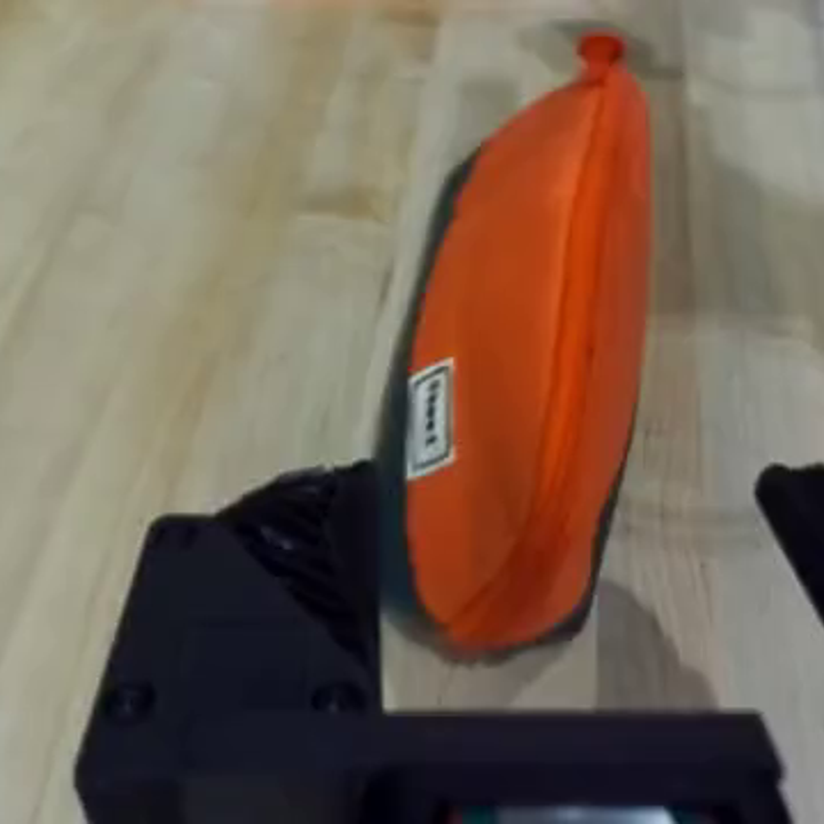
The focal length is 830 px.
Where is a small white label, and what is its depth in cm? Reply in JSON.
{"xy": [426, 438], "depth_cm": 26.8}
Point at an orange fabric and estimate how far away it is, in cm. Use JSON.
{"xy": [534, 310], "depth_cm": 23.5}
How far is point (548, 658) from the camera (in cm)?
27.7
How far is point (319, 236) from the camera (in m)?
0.360
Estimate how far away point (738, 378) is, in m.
0.351
